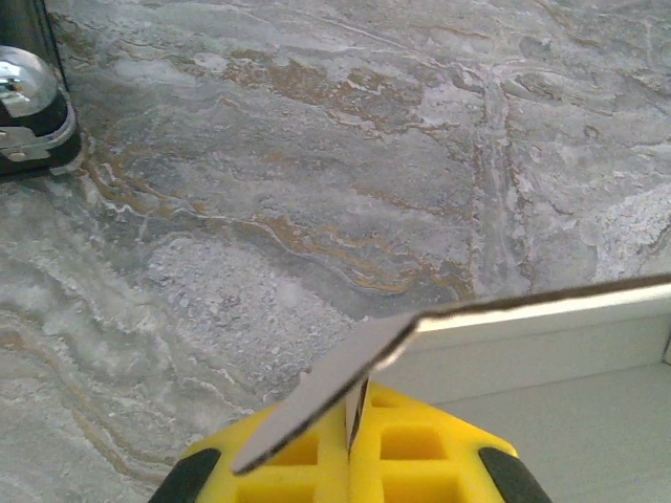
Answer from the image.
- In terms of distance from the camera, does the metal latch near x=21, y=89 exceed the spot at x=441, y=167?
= Nope
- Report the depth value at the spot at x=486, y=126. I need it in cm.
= 27.2
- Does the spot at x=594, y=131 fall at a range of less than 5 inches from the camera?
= Nope
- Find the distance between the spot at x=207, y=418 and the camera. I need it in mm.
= 171
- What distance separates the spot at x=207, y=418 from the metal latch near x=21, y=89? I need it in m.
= 0.137
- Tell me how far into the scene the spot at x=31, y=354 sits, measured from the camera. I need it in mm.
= 160
